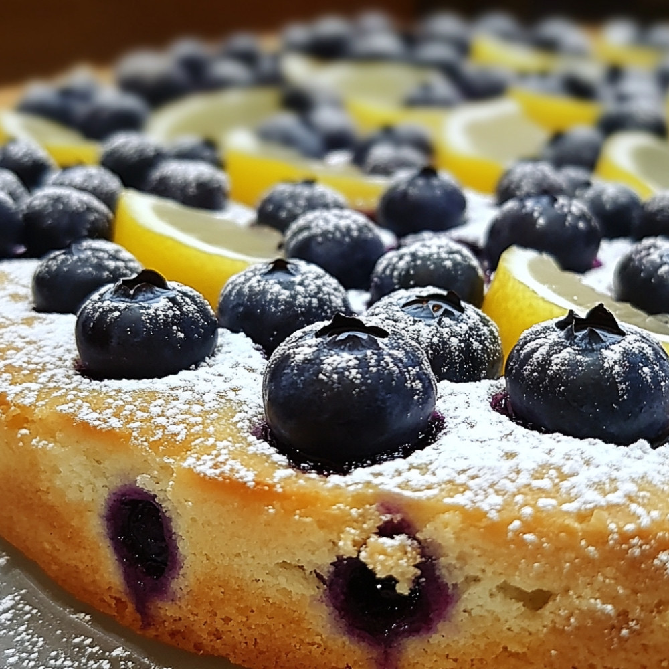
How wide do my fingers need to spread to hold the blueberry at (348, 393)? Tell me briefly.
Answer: The blueberry at (348, 393): about 1.6 cm.
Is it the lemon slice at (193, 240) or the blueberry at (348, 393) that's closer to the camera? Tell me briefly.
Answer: the blueberry
